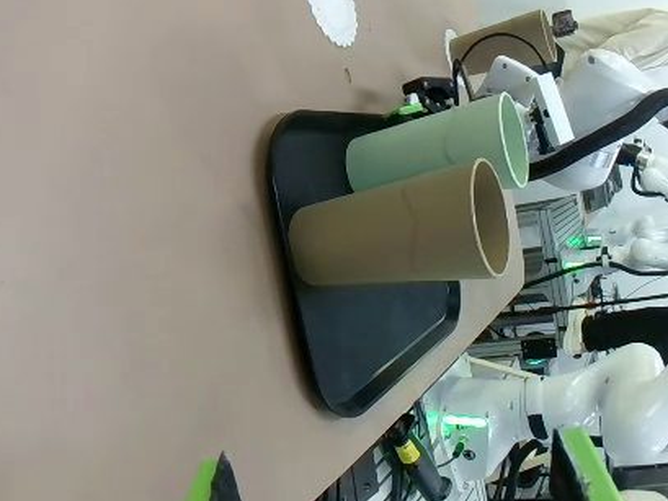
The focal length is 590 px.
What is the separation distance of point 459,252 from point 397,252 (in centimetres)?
4.7

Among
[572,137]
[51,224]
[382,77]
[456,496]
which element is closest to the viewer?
[51,224]

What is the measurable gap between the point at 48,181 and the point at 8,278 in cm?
5.6

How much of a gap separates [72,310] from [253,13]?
290mm

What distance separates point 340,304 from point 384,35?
35.6 centimetres

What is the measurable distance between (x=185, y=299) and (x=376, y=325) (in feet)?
0.805

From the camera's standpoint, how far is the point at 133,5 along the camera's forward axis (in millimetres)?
347

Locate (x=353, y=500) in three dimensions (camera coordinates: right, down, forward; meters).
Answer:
(0.020, 0.325, 0.727)

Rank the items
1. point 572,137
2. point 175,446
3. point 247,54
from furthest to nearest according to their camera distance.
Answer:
point 572,137, point 247,54, point 175,446

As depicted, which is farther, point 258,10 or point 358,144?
point 358,144

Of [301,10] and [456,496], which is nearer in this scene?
[301,10]

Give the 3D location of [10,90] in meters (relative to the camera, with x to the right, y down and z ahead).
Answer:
(-0.169, -0.081, 0.269)

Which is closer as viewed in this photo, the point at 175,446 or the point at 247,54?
the point at 175,446

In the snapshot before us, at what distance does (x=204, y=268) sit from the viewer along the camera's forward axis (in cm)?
38.6

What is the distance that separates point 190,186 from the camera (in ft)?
1.253

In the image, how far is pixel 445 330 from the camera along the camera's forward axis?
2.271 feet

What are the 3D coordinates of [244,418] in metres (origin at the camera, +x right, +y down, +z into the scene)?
(-0.063, 0.116, 0.397)

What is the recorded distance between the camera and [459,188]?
15.06 inches

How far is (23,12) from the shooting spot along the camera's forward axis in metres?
0.275

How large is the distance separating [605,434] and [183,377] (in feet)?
2.339

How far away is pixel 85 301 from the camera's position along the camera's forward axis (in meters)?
0.301

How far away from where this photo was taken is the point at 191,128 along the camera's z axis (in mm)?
388

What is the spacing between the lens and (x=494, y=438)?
0.936 metres
